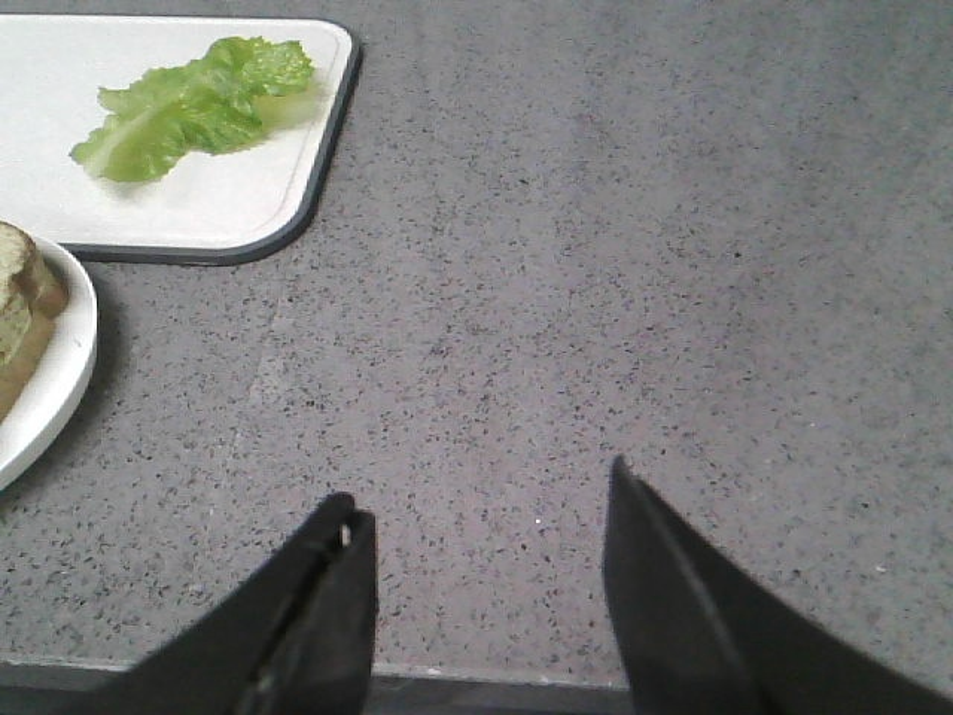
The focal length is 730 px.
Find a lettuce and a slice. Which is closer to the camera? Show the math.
Lettuce: at (197, 105), depth ≈ 44.5 cm
Slice: at (34, 297), depth ≈ 34.2 cm
Compare the depths: 34.2 < 44.5
Closer: slice
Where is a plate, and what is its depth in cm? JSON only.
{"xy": [45, 408], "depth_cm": 32.6}
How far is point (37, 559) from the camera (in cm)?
29.0
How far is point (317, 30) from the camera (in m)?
0.53
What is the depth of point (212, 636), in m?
0.07
